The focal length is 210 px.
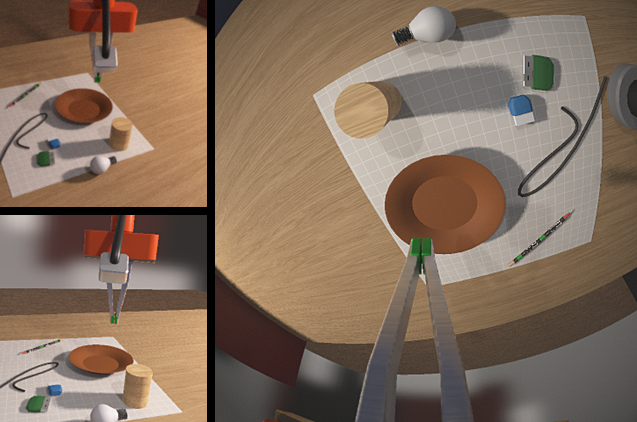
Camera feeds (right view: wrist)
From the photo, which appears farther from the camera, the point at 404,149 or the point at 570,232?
the point at 570,232

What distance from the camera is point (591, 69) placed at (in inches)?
5.83

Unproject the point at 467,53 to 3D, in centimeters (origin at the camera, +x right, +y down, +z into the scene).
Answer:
(3.8, -15.5, 16.4)

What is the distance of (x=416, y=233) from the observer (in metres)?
0.287

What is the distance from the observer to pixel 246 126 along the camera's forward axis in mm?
207

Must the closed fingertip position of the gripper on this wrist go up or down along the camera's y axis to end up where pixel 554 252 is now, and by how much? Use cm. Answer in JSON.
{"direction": "down", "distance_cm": 4.6}

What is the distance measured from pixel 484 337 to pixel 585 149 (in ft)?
8.689

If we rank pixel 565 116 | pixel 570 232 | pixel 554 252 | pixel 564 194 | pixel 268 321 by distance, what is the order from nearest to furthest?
pixel 565 116, pixel 564 194, pixel 570 232, pixel 554 252, pixel 268 321

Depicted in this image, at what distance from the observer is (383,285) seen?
38.8 cm

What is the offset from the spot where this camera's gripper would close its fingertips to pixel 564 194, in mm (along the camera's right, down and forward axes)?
(197, -51, 98)

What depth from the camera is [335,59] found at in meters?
0.169

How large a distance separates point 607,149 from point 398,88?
0.922ft

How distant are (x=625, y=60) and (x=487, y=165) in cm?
25.0

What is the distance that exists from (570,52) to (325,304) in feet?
2.217

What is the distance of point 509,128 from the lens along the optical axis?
0.207m

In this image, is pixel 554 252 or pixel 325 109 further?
pixel 554 252

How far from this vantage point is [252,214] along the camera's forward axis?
0.303 meters

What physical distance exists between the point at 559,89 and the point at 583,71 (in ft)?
0.142

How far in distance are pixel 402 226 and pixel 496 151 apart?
0.152 meters

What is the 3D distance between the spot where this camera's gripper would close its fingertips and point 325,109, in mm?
189

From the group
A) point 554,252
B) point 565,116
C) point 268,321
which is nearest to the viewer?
point 565,116

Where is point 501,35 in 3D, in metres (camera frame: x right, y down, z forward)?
(0.071, -0.176, 0.147)

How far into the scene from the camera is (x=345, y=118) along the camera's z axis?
0.151 meters

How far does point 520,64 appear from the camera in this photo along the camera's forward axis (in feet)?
0.534

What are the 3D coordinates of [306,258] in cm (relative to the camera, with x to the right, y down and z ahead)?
(-23.3, 9.0, 35.8)

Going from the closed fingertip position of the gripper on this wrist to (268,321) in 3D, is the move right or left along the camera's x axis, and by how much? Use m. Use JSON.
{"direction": "left", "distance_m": 0.689}
